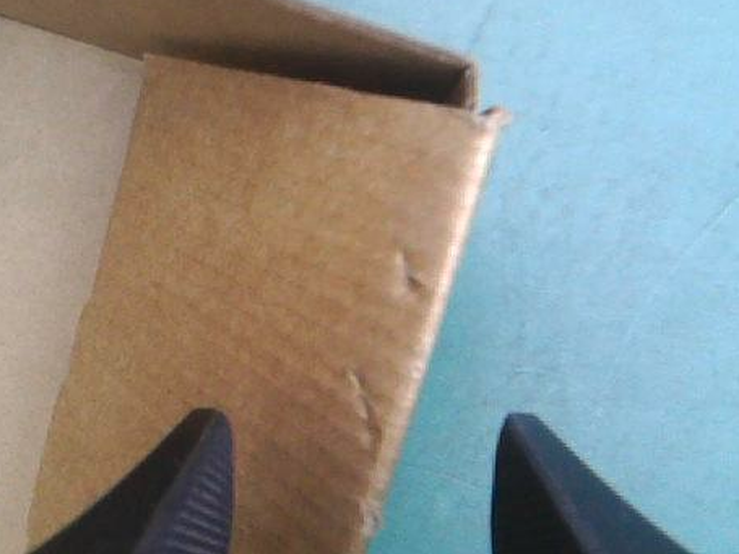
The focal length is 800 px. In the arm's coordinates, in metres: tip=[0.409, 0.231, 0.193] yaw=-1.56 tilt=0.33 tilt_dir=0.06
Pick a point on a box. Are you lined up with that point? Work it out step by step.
Box: pixel (302, 156)
Where the gripper would land: (363, 468)
Gap right in the image: about -0.011 m
Gap up in the image: about 0.049 m
Image right, in the arm's axes = (cos(yaw), sin(yaw)) = (cos(-1.56), sin(-1.56)) = (0.011, -1.000)
Image up, in the arm's axes = (-sin(yaw), cos(yaw)) = (1.000, 0.011)
Move = gap right * image right + gap up * image up = -0.011 * (0.011, -1.000) + 0.049 * (1.000, 0.011) = (0.049, 0.012) m
Target = tip + move = (0.409, 0.231) + (0.049, 0.012) = (0.458, 0.243) m
Length of the move = sqrt(0.049^2 + 0.012^2) = 0.050 m
Lined up (within 0.02 m)? 0.050 >= 0.02, so no
